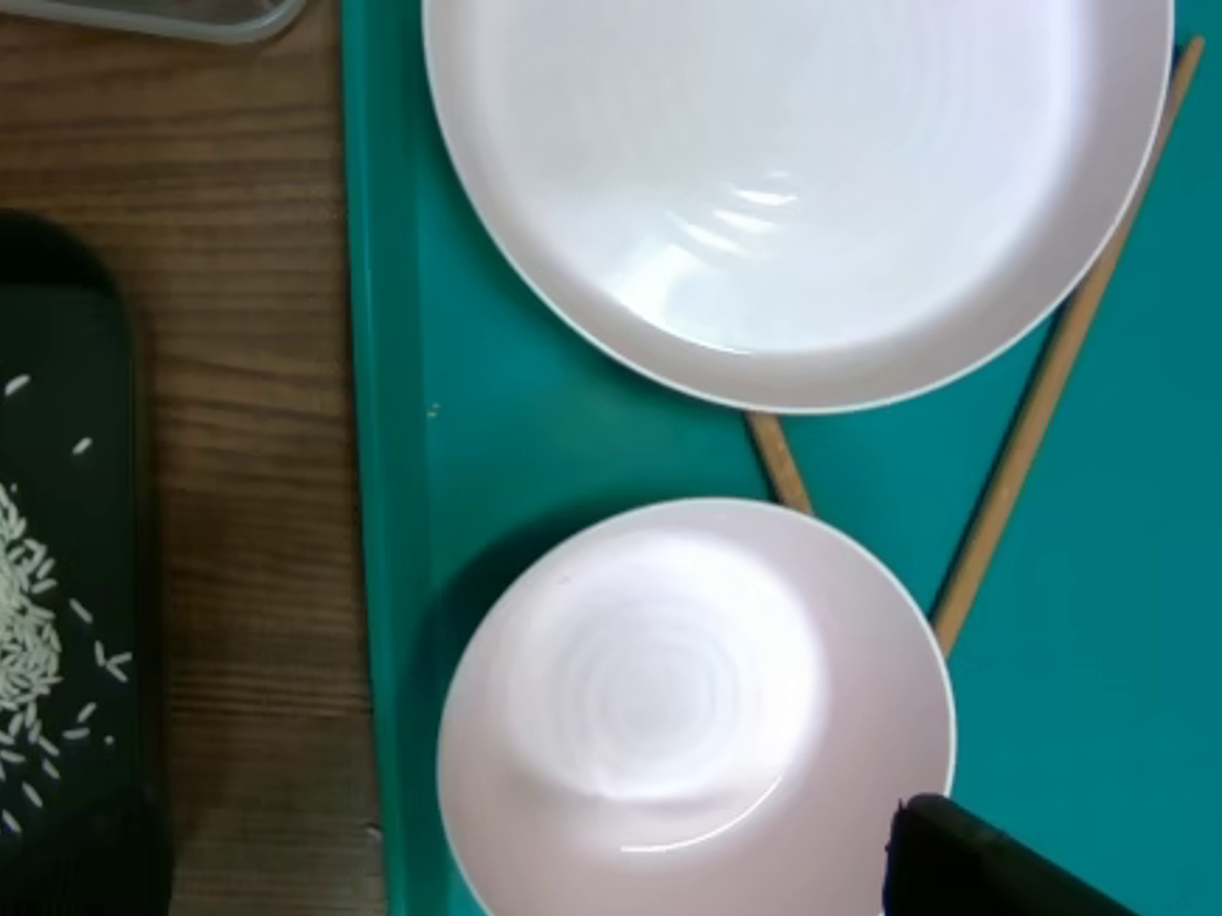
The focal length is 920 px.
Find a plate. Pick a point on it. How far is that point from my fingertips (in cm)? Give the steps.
Where the fingertips would meet: at (525, 830), depth ≈ 9.5 cm
Plate: at (802, 186), depth ≈ 23.9 cm
Forward = object depth - fingertip depth = 23.9 - 9.5 = 14.4 cm
Right of the fingertips ≈ 7.1 cm
Down from the fingertips ≈ -11.8 cm
Distance = √(forward² + right² + down²) = √(14.4² + 7.1² + (-11.8)²) = 19.9 cm
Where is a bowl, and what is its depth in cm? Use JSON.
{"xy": [695, 734], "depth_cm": 24.9}
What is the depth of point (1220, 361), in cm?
26.3
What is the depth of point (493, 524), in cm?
24.3
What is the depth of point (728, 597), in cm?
24.1
